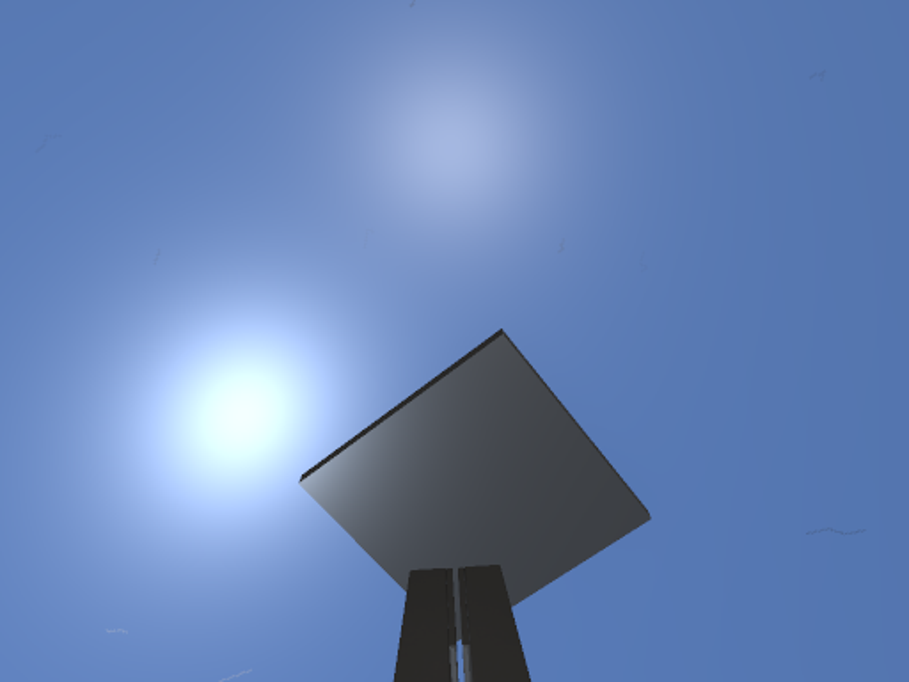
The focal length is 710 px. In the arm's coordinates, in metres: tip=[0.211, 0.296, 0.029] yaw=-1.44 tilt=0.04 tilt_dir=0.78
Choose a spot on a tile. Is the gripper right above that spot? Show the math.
Tile: at (478, 478)
Spot straight below the gripper: (455, 546)
Error right in the image ≈ 0.005 m
Error up in the image ≈ 0.014 m
Image right, in the arm's axes = (cos(yaw), sin(yaw)) = (cos(-1.44), sin(-1.44)) = (0.130, -0.991)
Image up, in the arm's axes = (-sin(yaw), cos(yaw)) = (0.991, 0.130)
Move = error right · image right + error up · image up = 0.005 · (0.130, -0.991) + 0.014 · (0.991, 0.130) = (0.015, -0.003) m
Target = tip + move = (0.211, 0.296) + (0.015, -0.003) = (0.226, 0.293) m
Distance to move = √(0.015² + (-0.003)²) = 0.015 m
Lined up (within 0.02 m)? 0.015 < 0.02, so yes
